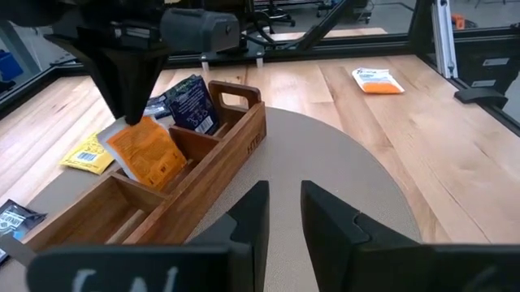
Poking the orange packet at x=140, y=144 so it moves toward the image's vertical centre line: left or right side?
left
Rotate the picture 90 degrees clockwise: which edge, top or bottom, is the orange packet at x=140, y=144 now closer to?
top
